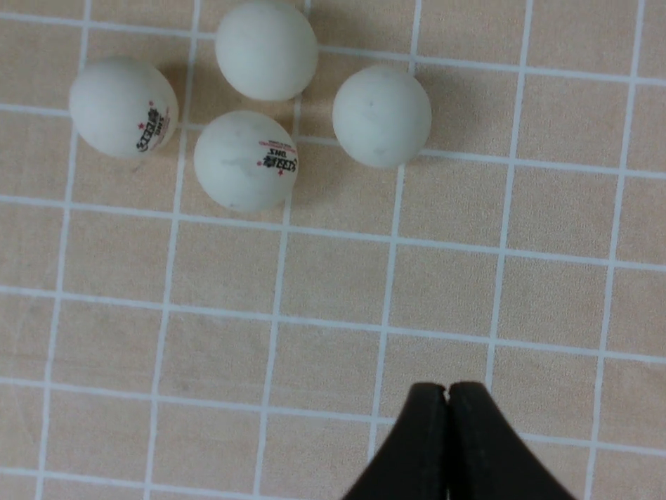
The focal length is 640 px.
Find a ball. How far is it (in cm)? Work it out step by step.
Position in the image: (381, 116)
Edge pixels: (381, 65), (381, 167)
Span in pixels = 167 − 65 = 102 px
Real span ≈ 3.9 cm
Distance from the camera = focal length × real span / span in pixels = 640 × 3.9 / 102 = 24.5 cm
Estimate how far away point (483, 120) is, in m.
0.279
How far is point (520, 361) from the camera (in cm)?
28.1
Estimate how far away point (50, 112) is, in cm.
28.2
